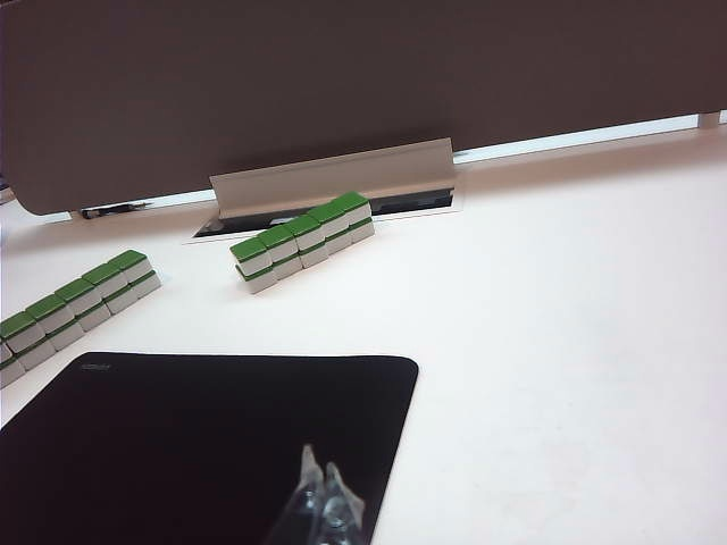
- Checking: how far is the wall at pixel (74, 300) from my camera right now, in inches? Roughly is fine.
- Close to 22 in.
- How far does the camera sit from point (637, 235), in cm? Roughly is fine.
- It's 49 cm away.
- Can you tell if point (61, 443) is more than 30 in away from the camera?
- no
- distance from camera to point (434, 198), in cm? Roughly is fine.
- It's roughly 67 cm from the lens.
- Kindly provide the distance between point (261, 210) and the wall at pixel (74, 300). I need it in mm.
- About 294 mm.
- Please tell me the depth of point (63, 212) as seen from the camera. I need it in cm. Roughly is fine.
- Looks like 100 cm.
